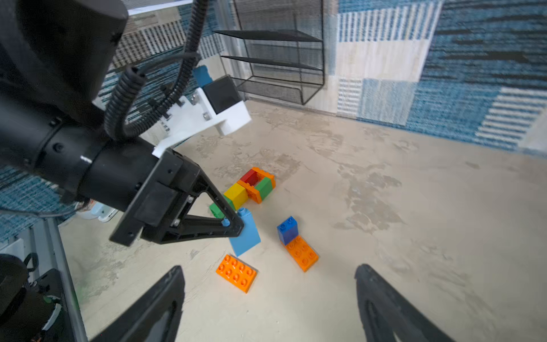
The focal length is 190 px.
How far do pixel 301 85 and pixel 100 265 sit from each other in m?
0.670

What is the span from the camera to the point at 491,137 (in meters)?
0.434

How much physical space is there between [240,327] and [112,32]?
32.8 cm

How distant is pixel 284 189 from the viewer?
1.439 ft

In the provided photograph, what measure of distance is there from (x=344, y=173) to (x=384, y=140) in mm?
160

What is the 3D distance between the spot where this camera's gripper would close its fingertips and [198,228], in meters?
0.109

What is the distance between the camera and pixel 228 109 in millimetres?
186

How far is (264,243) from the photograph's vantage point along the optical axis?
0.354m

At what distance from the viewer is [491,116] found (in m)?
0.416

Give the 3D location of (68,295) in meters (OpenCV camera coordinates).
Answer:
(-0.366, 0.214, 0.349)

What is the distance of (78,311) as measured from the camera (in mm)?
326

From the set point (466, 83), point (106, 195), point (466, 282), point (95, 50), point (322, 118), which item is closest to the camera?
point (95, 50)

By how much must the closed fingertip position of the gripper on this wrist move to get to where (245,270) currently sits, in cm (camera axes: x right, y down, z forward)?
(-4.3, 10.6, 22.5)

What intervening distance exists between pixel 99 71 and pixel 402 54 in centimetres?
57.6

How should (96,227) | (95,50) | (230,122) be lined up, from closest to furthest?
(95,50) < (230,122) < (96,227)

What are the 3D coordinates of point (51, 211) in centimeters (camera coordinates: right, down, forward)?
(-59.5, 10.7, 52.3)

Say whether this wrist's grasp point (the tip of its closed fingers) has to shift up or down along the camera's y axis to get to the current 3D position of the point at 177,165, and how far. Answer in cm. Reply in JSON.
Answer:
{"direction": "up", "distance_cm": 5.4}

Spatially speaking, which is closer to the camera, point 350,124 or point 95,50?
point 95,50

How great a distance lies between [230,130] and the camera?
0.628 ft

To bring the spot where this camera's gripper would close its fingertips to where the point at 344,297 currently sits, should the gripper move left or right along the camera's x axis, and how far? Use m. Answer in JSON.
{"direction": "right", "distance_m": 0.105}

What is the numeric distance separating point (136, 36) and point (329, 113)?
62.1cm

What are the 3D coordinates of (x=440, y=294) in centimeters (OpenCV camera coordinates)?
(22.8, 15.7, 25.8)

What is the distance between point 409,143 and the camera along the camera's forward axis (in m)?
0.470

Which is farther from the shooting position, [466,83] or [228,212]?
[466,83]

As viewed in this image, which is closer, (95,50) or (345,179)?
(95,50)

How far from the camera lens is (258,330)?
0.265 m

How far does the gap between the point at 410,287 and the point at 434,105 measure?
0.415 metres
